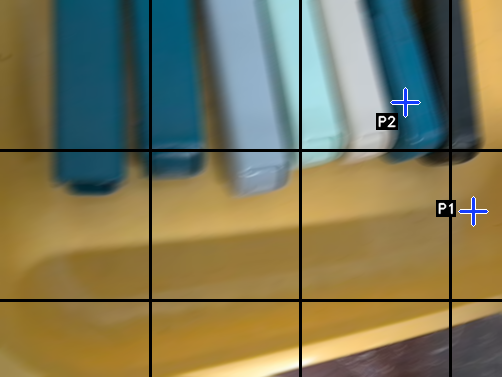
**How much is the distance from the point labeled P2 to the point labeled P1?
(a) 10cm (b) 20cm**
a

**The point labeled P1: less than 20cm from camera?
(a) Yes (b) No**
b

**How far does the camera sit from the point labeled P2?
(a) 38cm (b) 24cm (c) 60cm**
b

